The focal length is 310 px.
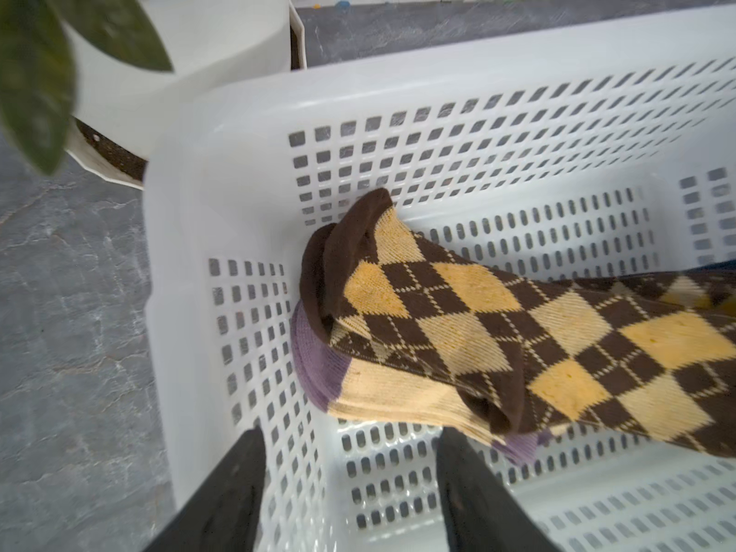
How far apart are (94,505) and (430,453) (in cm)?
21.4

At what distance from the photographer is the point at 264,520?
0.115 metres

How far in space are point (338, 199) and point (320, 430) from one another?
134mm

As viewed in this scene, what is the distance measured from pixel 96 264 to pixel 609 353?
1.048ft

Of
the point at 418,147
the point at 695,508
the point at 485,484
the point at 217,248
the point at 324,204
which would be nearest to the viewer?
the point at 485,484

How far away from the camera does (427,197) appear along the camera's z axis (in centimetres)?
19.7

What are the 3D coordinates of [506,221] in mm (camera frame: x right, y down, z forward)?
(95, -36, 223)

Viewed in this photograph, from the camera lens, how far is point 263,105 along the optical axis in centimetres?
10.3

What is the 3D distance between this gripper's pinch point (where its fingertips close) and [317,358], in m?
0.083

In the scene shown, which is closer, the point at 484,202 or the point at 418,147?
the point at 418,147

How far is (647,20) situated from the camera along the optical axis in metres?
0.130

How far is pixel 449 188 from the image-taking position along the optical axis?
19.4cm

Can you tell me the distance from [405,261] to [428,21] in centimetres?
17.8

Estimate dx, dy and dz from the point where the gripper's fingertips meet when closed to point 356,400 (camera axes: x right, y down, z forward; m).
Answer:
(0.000, 0.019, 0.089)

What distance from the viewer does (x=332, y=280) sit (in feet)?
0.543

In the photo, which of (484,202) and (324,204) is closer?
(324,204)

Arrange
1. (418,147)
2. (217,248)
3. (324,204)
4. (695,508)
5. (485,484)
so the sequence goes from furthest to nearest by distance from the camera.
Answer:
1. (695,508)
2. (324,204)
3. (418,147)
4. (217,248)
5. (485,484)

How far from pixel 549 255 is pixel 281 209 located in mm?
185

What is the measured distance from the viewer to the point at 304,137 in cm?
11.9

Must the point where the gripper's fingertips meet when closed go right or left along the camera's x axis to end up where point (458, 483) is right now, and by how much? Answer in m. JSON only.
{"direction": "right", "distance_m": 0.030}

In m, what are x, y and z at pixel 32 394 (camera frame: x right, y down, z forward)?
(-0.209, 0.069, 0.177)

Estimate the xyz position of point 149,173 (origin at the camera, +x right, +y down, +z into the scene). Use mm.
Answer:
(-72, -32, 96)

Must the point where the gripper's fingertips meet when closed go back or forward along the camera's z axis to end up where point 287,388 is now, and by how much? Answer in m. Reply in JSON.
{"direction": "forward", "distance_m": 0.065}

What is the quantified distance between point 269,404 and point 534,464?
0.633 feet

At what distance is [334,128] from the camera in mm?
120

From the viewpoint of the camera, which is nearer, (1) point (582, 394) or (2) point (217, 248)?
(2) point (217, 248)

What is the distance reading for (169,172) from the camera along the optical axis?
3.82 inches
